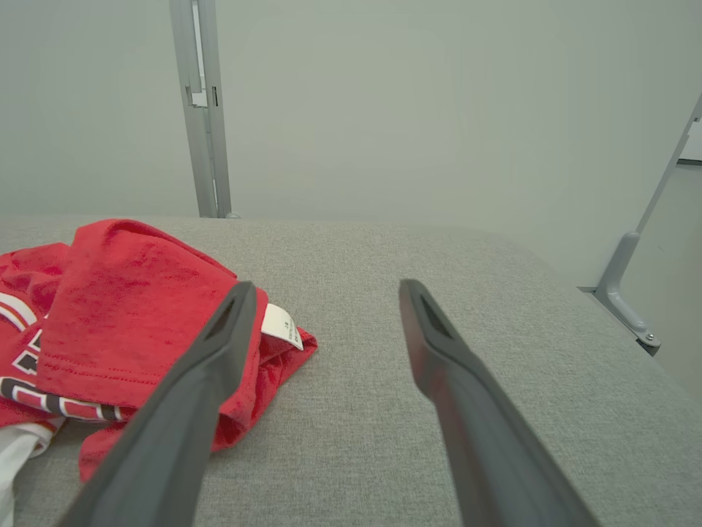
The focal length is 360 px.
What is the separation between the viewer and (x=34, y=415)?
0.170 meters

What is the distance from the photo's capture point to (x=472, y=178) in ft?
2.549

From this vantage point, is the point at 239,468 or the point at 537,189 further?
the point at 537,189

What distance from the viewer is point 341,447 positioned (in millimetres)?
212

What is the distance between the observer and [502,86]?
0.684 meters

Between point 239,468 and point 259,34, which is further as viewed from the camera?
point 259,34

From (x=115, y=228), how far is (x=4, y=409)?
11.1 cm

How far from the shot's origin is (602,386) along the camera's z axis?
283mm

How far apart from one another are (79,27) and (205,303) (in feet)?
2.053

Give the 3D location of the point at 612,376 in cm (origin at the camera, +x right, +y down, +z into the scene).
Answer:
(20.1, 8.7, 29.3)

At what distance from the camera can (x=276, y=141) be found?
68.0cm

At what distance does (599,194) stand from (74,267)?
98.5 cm

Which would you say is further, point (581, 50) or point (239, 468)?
point (581, 50)

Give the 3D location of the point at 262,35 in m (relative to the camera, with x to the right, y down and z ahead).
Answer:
(-0.148, -0.382, 0.583)

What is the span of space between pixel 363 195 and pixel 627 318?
2.392ft

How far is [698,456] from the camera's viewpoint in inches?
9.41

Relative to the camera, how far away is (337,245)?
0.413 meters

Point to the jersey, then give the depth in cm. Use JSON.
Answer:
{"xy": [139, 322], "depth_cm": 19.4}
